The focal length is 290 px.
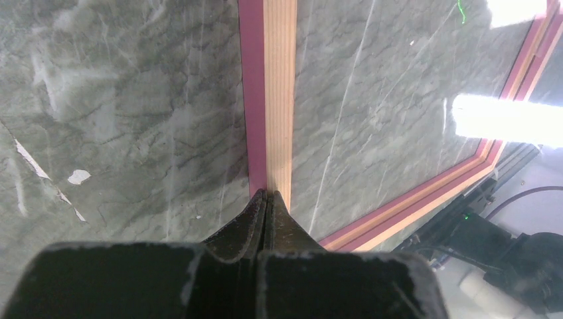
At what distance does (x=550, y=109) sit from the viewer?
466 mm

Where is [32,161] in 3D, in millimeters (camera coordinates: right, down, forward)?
(-88, 0, 101)

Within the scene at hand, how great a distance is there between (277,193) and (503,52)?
0.927 feet

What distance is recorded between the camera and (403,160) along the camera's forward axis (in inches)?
10.13

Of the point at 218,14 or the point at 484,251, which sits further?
the point at 484,251

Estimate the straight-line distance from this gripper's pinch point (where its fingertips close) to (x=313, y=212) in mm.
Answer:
76

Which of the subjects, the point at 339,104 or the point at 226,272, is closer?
the point at 226,272

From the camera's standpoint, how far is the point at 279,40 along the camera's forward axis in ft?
0.381

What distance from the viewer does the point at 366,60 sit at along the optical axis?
17.2 cm

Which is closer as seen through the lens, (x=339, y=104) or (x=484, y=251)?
(x=339, y=104)

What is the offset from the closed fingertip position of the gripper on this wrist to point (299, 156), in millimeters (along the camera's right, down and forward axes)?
(17, -20, 29)

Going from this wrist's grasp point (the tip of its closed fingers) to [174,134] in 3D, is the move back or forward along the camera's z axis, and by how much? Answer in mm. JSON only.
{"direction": "back", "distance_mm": 23}

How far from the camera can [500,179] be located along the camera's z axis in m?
0.488

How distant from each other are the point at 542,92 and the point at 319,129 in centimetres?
41.9

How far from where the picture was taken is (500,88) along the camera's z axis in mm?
309

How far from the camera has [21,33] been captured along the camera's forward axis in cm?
8.5

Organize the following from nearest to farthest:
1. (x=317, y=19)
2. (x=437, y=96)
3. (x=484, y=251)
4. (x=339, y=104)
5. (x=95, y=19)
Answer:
(x=95, y=19) → (x=317, y=19) → (x=339, y=104) → (x=437, y=96) → (x=484, y=251)

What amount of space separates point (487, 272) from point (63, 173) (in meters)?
0.454

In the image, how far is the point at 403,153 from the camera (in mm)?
251

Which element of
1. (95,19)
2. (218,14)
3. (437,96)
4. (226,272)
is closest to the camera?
(226,272)

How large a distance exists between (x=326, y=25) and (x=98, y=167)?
0.124 meters

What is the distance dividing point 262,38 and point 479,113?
0.970 ft

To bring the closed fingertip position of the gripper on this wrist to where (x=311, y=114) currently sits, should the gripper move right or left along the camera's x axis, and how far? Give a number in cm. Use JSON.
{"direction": "right", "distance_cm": 2.4}

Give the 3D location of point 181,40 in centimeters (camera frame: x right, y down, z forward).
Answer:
(-3.8, -4.7, 11.0)

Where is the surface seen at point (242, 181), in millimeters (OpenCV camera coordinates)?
(-21, 11, 161)

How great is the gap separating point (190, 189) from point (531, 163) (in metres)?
0.689

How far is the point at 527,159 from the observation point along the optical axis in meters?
0.530
